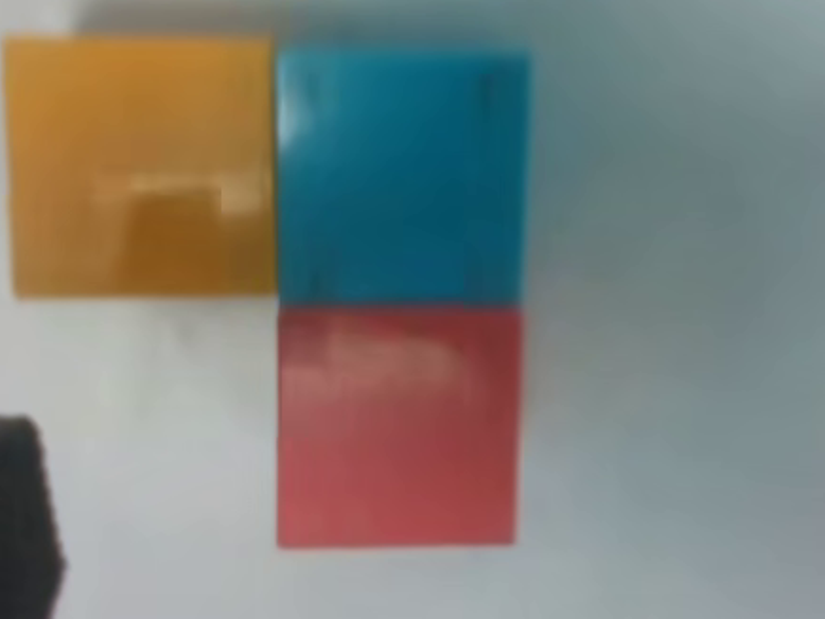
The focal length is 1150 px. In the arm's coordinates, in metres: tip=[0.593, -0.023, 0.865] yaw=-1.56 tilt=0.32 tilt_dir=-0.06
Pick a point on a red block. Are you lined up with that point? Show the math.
Red block: pixel (398, 396)
Going straight down, the gripper lands at: (457, 315)
Gap right in the image ≈ -0.009 m
Gap up in the image ≈ -0.013 m
Image right, in the arm's axes = (cos(yaw), sin(yaw)) = (cos(-1.56), sin(-1.56)) = (0.011, -1.000)
Image up, in the arm's axes = (-sin(yaw), cos(yaw)) = (1.000, 0.011)
Move = gap right · image right + gap up · image up = -0.009 · (0.011, -1.000) + (-0.013) · (1.000, 0.011) = (-0.013, 0.009) m
Goal = tip + move = (0.593, -0.023) + (-0.013, 0.009) = (0.580, -0.014) m
Distance to move = √((-0.013)² + 0.009²) = 0.016 m
Lined up (within 0.02 m)? 0.016 < 0.02, so yes
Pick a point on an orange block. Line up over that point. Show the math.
Orange block: pixel (142, 137)
Going straight down, the gripper lands at: (457, 315)
Gap right in the image ≈ -0.051 m
Gap up in the image ≈ 0.030 m
Image right, in the arm's axes = (cos(yaw), sin(yaw)) = (cos(-1.56), sin(-1.56)) = (0.011, -1.000)
Image up, in the arm's axes = (-sin(yaw), cos(yaw)) = (1.000, 0.011)
Move = gap right · image right + gap up · image up = -0.051 · (0.011, -1.000) + 0.030 · (1.000, 0.011) = (0.029, 0.051) m
Goal = tip + move = (0.593, -0.023) + (0.029, 0.051) = (0.622, 0.028) m
Distance to move = √(0.029² + 0.051²) = 0.059 m
Lined up before the move (within 0.02 m)? 0.059 ≥ 0.02, so no
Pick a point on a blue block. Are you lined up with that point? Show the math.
Blue block: pixel (402, 141)
Going straight down, the gripper lands at: (457, 315)
Gap right in the image ≈ -0.009 m
Gap up in the image ≈ 0.029 m
Image right, in the arm's axes = (cos(yaw), sin(yaw)) = (cos(-1.56), sin(-1.56)) = (0.011, -1.000)
Image up, in the arm's axes = (-sin(yaw), cos(yaw)) = (1.000, 0.011)
Move = gap right · image right + gap up · image up = -0.009 · (0.011, -1.000) + 0.029 · (1.000, 0.011) = (0.029, 0.009) m
Goal = tip + move = (0.593, -0.023) + (0.029, 0.009) = (0.622, -0.014) m
Distance to move = √(0.029² + 0.009²) = 0.030 m
Lined up (within 0.02 m)? 0.030 ≥ 0.02, so no
